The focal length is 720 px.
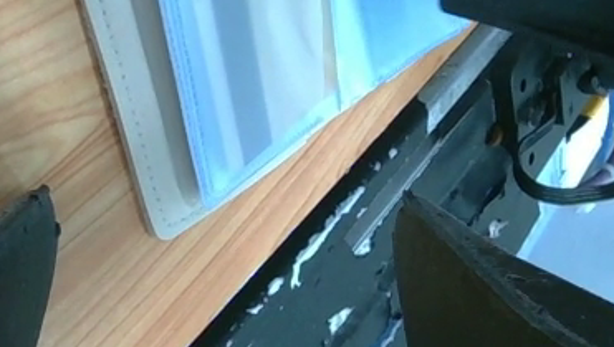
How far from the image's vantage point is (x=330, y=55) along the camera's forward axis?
0.206 metres

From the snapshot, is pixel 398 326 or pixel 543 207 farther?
pixel 543 207

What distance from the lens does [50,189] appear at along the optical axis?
0.149m

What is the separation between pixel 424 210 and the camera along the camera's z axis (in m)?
0.137

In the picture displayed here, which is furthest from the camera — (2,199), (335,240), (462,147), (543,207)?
(543,207)

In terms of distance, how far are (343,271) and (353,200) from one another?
25 millimetres

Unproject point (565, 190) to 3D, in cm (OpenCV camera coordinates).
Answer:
(10.6, 0.7, 30.9)

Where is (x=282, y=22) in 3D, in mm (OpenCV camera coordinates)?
(-7, -40, 185)

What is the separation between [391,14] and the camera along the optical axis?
0.740 feet

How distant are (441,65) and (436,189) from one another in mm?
50

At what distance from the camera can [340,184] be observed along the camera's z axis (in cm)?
24.1

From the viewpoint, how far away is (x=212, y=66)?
167 millimetres

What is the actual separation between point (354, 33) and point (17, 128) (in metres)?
0.108

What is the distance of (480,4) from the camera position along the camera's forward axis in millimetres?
214

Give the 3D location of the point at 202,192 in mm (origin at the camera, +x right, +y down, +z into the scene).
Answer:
(-25, 4, 172)

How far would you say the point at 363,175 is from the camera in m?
0.251

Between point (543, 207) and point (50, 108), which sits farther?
point (543, 207)

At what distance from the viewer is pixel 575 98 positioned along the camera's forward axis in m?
0.378

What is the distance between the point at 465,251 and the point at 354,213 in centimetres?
13.5

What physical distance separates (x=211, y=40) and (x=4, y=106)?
5.1 cm

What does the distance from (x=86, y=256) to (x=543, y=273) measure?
10.0 cm

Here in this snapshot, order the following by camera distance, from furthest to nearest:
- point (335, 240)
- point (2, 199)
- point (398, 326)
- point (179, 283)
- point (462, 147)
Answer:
point (462, 147) > point (398, 326) > point (335, 240) > point (179, 283) > point (2, 199)

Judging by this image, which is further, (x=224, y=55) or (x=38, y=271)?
(x=224, y=55)
